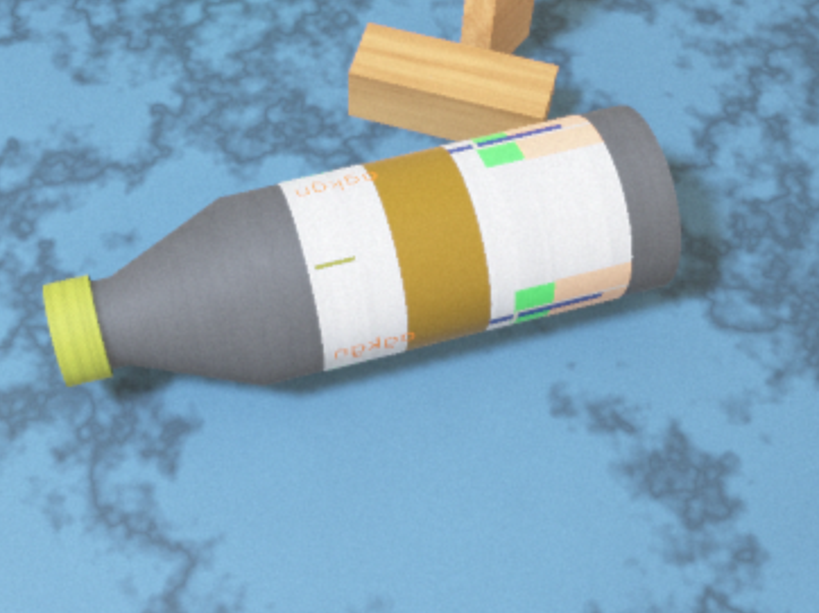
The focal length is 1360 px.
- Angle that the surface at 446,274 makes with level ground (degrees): 48
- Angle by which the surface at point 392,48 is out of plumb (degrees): 90
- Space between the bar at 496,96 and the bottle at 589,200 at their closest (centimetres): 1.1
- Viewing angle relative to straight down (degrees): 29
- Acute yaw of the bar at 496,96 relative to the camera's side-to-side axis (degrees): 16
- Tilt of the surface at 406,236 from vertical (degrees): 68
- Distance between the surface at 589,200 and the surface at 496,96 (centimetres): 7.1
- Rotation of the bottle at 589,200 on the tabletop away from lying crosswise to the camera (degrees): 17
